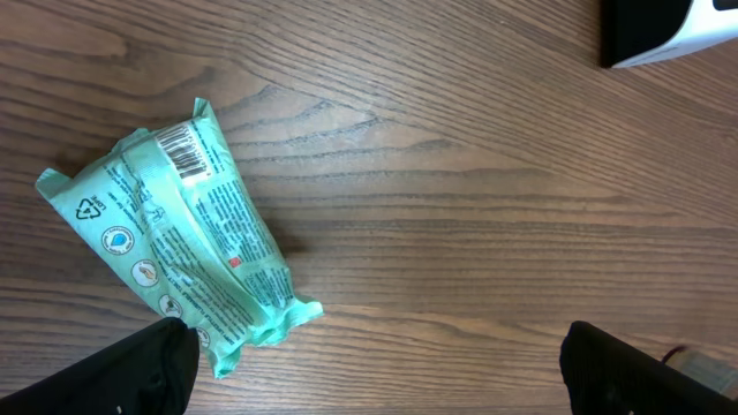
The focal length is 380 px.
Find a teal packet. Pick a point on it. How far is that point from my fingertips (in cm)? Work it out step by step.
Where the fingertips would meet: at (366, 341), depth: about 9.5 cm
Teal packet: at (155, 205), depth: about 16.5 cm
Forward = object depth - fingertip depth = 16.5 - 9.5 = 7.0 cm
Right of the fingertips: about -9.4 cm
Down from the fingertips: about -3.5 cm
Total distance = sqrt(forward^2 + right^2 + down^2) = sqrt(7.0^2 + (-9.4)^2 + (-3.5)^2) = 12.2 cm
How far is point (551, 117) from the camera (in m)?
0.272
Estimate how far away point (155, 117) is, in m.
0.185
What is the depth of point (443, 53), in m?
0.233
